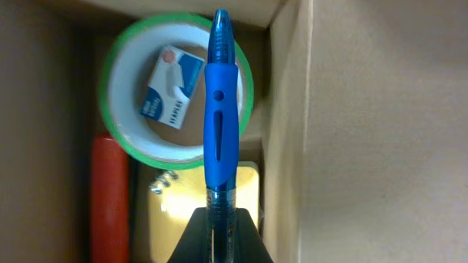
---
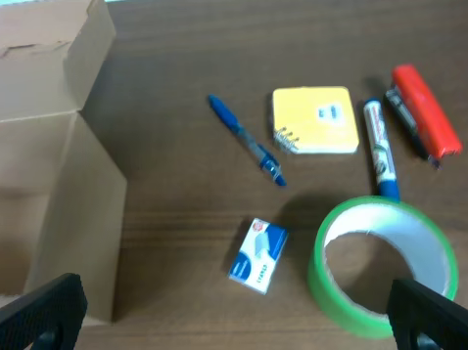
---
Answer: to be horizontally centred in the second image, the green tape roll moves left.
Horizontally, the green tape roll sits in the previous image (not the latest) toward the left.
